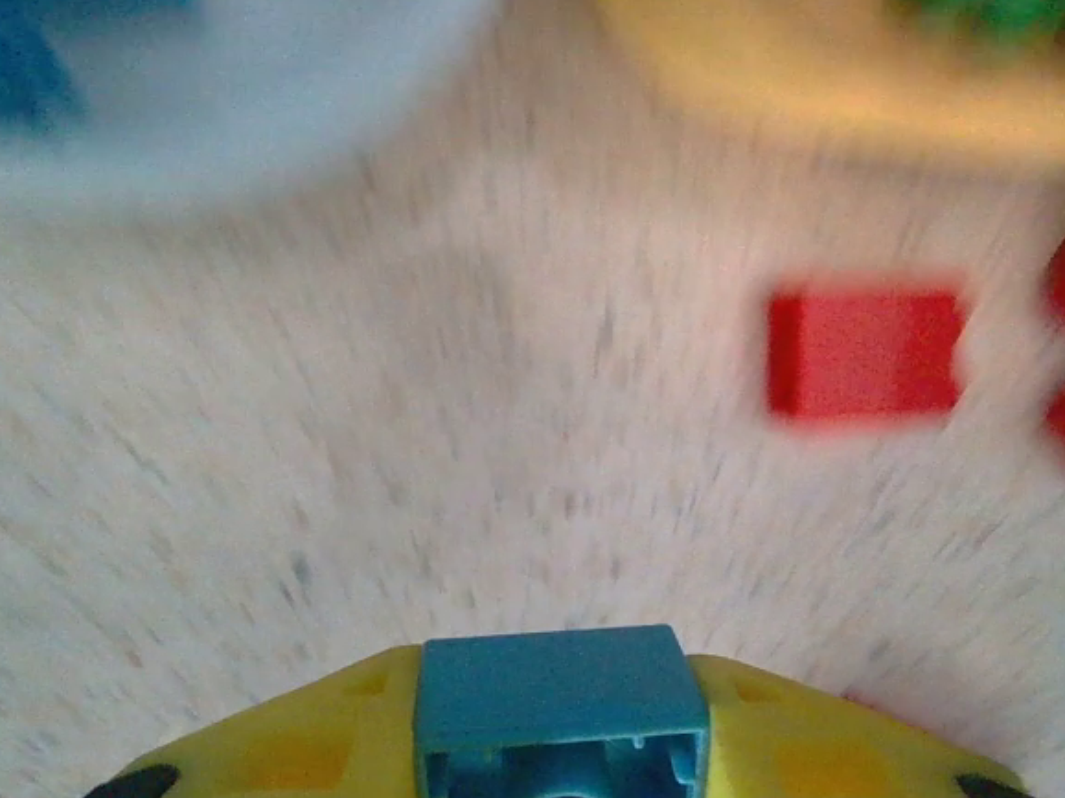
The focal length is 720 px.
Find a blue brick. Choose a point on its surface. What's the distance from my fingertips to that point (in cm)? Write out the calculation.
Where the fingertips would meet: at (563, 694), depth ~ 9.3 cm
Blue brick: at (563, 740), depth ~ 7.0 cm
Forward = object depth - fingertip depth = 7.0 - 9.3 = -2.3 cm
Right of the fingertips ~ 0.0 cm
Down from the fingertips ~ -0.4 cm
Distance = sqrt(forward**2 + right**2 + down**2) = sqrt((-2.3)**2 + 0.0**2 + (-0.4)**2) = 2.3 cm
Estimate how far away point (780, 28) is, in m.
0.15
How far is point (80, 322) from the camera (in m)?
0.14
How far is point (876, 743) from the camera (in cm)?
6.7
